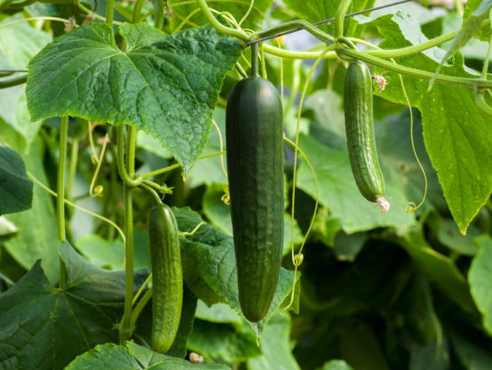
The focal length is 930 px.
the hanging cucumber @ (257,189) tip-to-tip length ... 22 cm
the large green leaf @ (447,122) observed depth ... 95 cm
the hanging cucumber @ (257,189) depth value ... 73 cm
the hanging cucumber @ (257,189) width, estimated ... 4 cm
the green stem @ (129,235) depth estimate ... 87 cm
